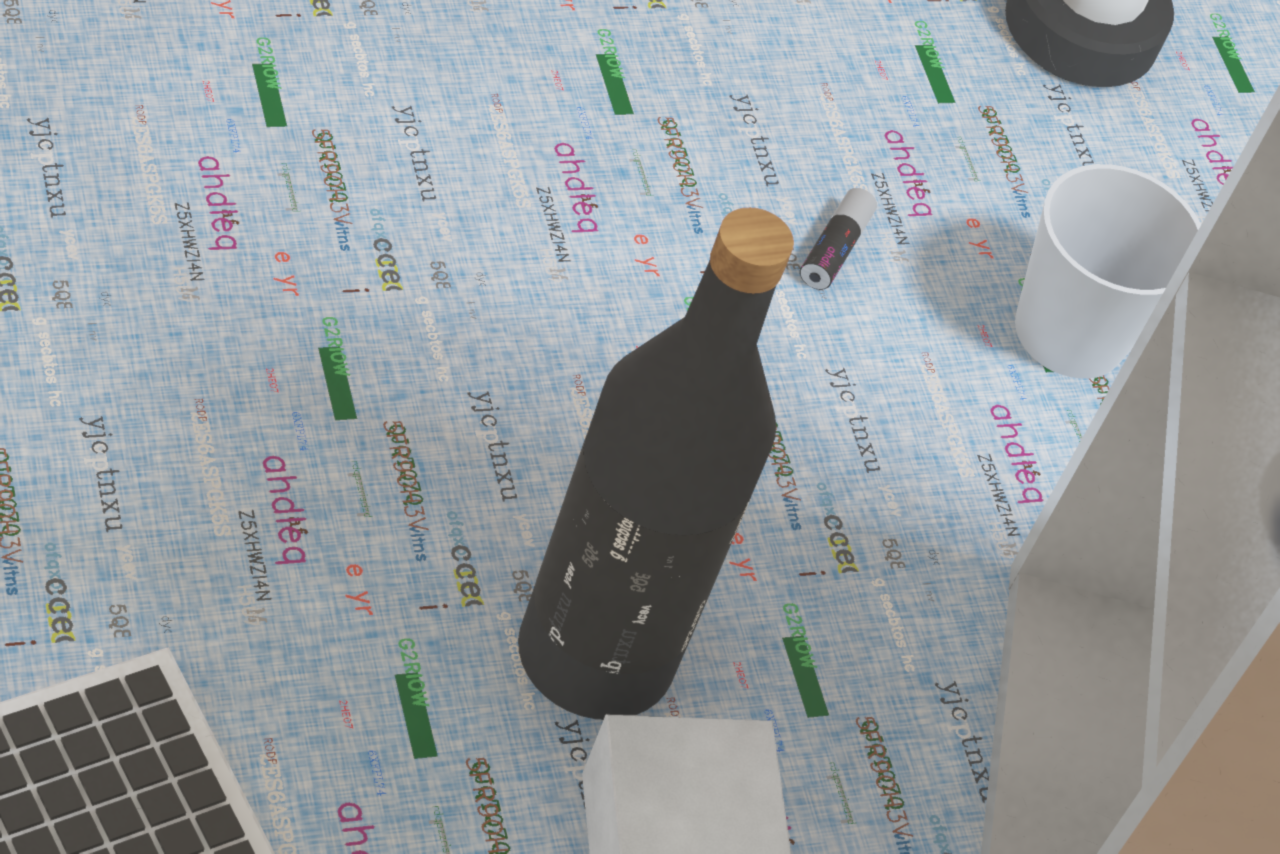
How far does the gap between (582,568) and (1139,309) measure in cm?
36.9

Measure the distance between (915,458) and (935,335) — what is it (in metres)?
0.085

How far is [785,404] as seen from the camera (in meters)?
1.532

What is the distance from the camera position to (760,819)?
1316mm

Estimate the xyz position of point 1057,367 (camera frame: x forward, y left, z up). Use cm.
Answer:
(158.3, -21.9, 3.1)

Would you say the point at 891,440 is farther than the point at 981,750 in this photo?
Yes

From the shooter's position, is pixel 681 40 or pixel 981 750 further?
pixel 681 40

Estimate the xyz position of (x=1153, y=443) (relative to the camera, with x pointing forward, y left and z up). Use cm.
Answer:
(139.0, -23.7, -0.8)

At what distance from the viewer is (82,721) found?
1312 mm

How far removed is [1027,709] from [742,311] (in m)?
0.328

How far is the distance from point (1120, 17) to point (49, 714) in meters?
0.750

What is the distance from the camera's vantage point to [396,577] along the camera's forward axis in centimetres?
141.5

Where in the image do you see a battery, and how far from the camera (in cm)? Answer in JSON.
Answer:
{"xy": [838, 238], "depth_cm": 158.5}

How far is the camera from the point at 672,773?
1320 mm

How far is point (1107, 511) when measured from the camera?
1433 mm

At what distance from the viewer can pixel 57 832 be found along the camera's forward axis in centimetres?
127.9

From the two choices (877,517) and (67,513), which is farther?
(877,517)

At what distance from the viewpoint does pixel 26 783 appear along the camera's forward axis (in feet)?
4.226
